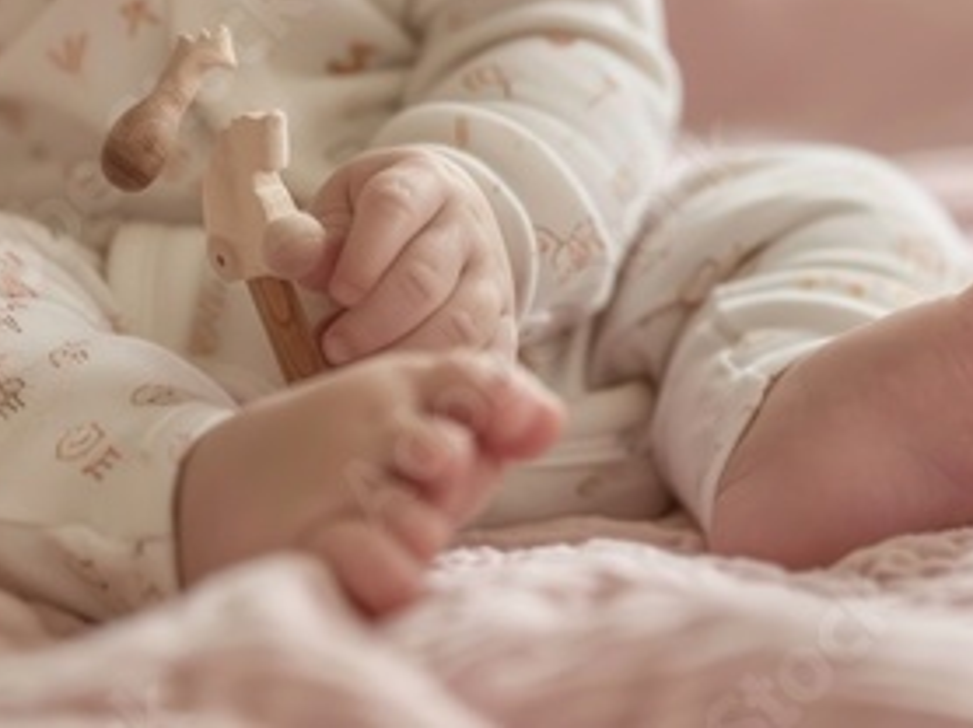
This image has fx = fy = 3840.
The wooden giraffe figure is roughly 1.6 in across.
